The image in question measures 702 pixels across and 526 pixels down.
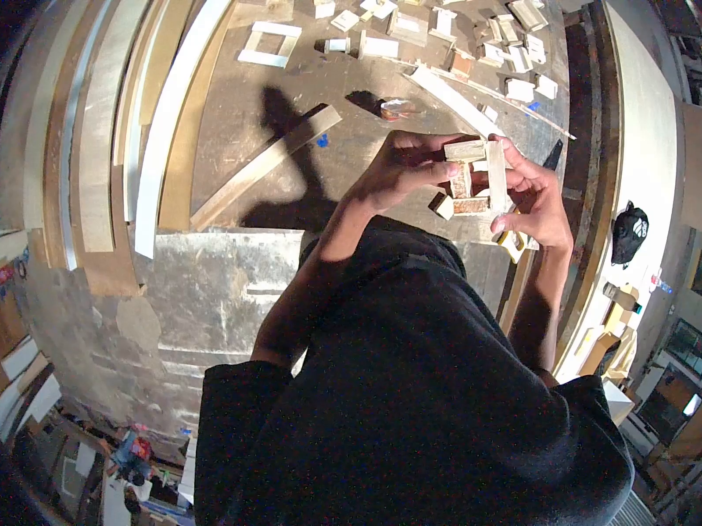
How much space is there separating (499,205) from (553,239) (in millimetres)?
86

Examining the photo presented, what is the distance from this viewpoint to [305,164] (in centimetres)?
53.8

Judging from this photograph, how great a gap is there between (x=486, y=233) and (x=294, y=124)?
52.9 cm

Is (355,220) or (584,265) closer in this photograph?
(355,220)

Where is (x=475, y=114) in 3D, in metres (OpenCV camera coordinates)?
(0.292, -0.357, 0.528)

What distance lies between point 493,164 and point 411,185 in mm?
87

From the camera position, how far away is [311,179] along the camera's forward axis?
1.807ft

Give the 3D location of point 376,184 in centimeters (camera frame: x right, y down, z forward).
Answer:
(2.5, -8.0, 26.8)

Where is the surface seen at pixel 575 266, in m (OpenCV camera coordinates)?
(1.053, 0.019, 0.958)

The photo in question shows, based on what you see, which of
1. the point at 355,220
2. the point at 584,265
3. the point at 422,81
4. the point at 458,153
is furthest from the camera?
the point at 584,265

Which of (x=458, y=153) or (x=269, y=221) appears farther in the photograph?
(x=269, y=221)

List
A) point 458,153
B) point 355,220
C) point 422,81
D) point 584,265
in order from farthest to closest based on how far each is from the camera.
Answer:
point 584,265, point 422,81, point 355,220, point 458,153

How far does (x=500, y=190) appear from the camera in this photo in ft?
0.76

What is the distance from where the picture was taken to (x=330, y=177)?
55.1cm

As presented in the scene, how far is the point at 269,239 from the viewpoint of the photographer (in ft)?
4.22

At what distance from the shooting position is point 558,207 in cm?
23.4

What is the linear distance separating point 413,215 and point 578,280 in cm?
97.0

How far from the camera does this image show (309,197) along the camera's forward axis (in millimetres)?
560

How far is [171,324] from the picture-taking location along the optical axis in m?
1.28

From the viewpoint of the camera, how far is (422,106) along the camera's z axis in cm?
51.7

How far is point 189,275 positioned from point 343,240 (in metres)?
1.26

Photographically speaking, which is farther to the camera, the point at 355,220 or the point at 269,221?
the point at 269,221

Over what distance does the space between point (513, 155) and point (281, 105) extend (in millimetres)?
461
